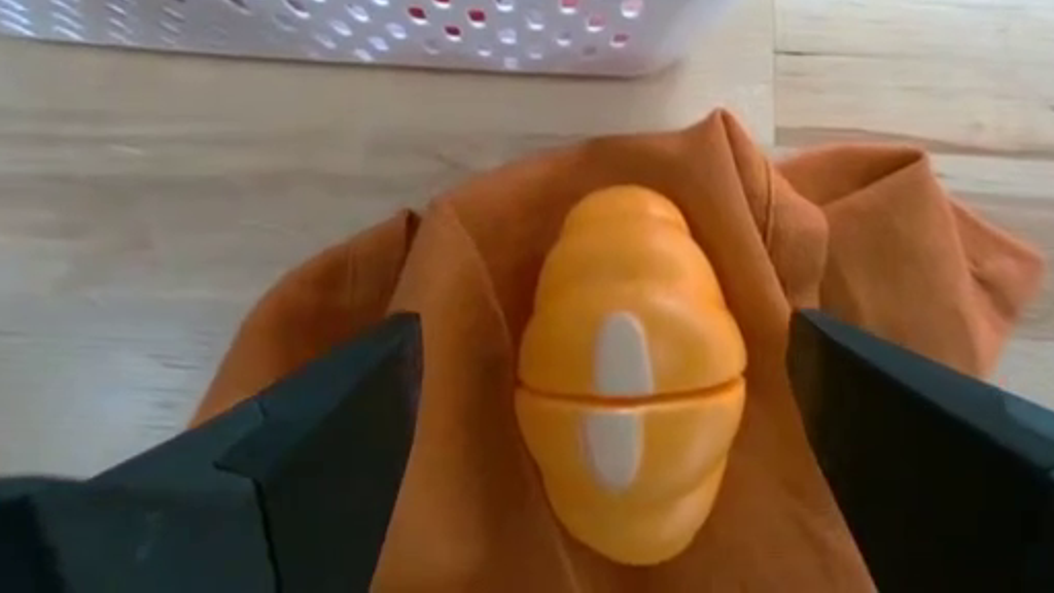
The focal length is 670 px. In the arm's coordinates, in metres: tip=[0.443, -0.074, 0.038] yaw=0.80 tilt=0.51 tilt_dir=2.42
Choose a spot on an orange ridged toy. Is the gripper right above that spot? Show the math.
Orange ridged toy: pixel (630, 375)
Where the gripper would land: (614, 335)
Offset right in the picture ≈ 0.003 m
Offset up in the picture ≈ -0.006 m
Picture right, in the arm's axes = (cos(yaw), sin(yaw)) = (cos(0.80), sin(0.80)) = (0.697, 0.717)
Picture up, in the arm's axes = (-sin(yaw), cos(yaw)) = (-0.717, 0.697)
Move = offset right * picture right + offset up * picture up = 0.003 * (0.697, 0.717) + (-0.006) * (-0.717, 0.697) = (0.006, -0.002) m
New position = tip + move = (0.443, -0.074) + (0.006, -0.002) = (0.449, -0.076) m
Length of the move = sqrt(0.006^2 + (-0.002)^2) = 0.006 m
Lined up (within 0.02 m)? 0.006 < 0.02, so yes
